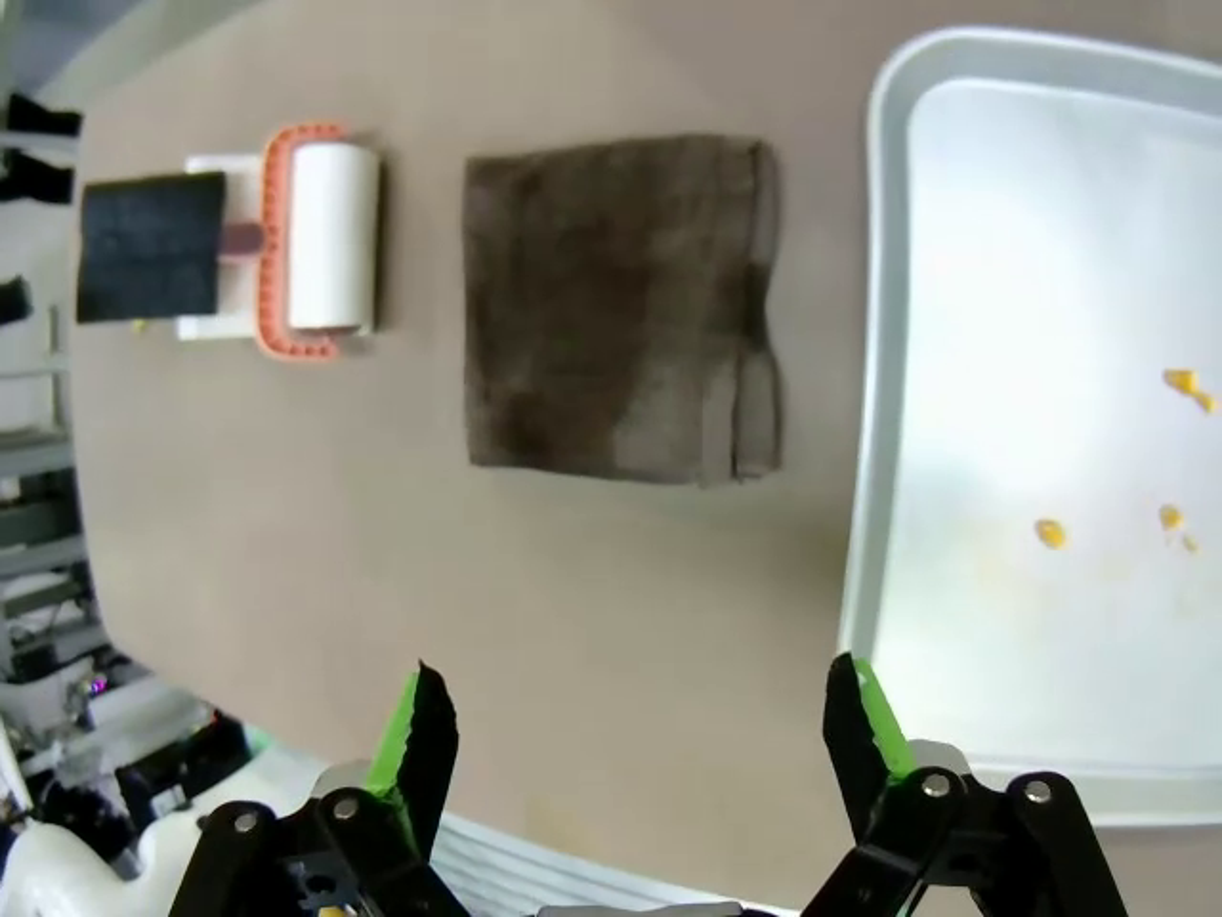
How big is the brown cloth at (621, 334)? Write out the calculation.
True size ≈ 16.3 cm
Opposite edges: (621, 142), (621, 478)
Apparent size = 478 − 142 = 336 px
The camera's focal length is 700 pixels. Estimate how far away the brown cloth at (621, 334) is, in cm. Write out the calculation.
Depth = focal length × true size ÷ apparent size = 700 × 16.3 ÷ 336 = 34.0 cm
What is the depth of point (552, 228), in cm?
33.1
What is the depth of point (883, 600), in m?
0.303
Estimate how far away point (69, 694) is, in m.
1.626
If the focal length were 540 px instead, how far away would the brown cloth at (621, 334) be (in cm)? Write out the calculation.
Depth = focal length × true size ÷ apparent size = 540 × 16.3 ÷ 336 = 26.2 cm
